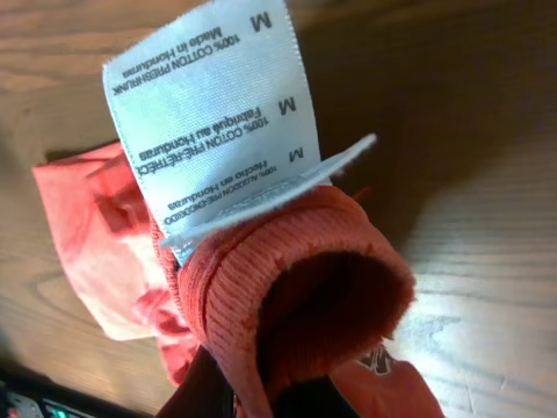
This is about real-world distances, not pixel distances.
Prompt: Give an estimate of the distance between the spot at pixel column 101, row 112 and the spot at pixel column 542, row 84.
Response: Around 28.8 cm

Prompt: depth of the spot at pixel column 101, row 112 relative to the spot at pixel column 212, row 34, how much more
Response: Around 22.6 cm

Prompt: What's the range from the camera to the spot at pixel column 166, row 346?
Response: Around 29.3 cm

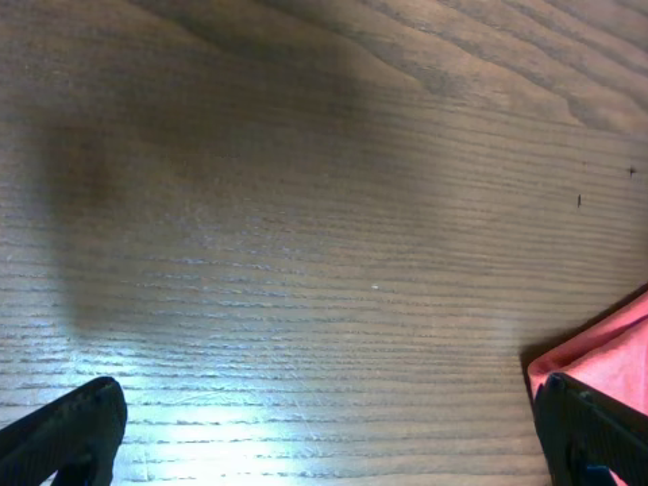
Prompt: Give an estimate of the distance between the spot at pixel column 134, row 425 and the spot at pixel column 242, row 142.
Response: Around 10.9 cm

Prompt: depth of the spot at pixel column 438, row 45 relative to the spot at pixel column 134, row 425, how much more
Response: Around 2.6 cm

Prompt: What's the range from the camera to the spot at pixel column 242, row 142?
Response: Around 16.1 cm

